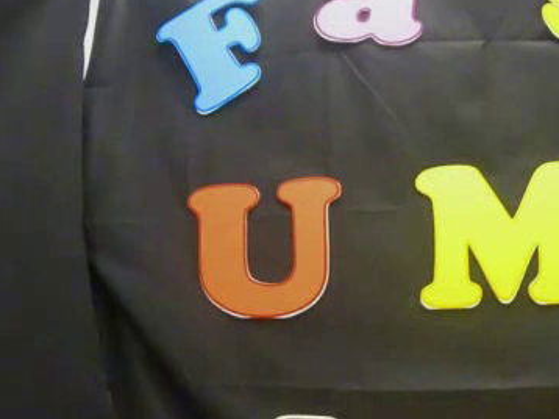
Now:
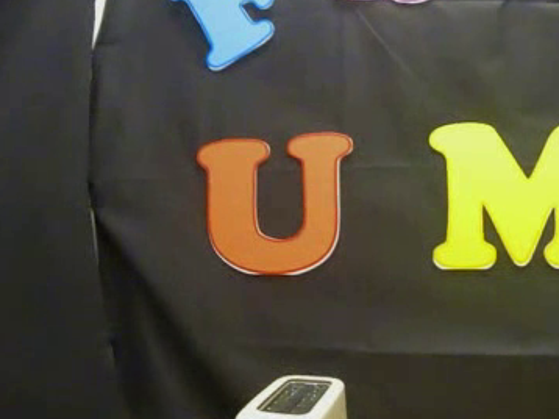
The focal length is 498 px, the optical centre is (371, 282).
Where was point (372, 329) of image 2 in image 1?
[363, 368]
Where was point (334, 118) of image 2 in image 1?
[322, 162]
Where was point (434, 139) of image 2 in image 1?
[420, 182]
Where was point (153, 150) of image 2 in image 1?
[145, 195]
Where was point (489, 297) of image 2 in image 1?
[476, 334]
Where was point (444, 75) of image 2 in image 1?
[428, 117]
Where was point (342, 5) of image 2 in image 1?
[328, 47]
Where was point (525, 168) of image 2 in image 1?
[509, 207]
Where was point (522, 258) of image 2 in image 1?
[507, 296]
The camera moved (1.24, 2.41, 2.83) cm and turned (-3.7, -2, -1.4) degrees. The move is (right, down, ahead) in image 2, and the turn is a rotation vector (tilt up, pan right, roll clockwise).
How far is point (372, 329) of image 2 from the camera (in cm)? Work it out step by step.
In image 1: (363, 368)
Lens distortion: too large to triangulate
Depth ≈ 89.7 cm
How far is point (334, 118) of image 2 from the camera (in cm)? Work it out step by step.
In image 1: (322, 162)
Lens distortion: too large to triangulate
Depth ≈ 88.9 cm
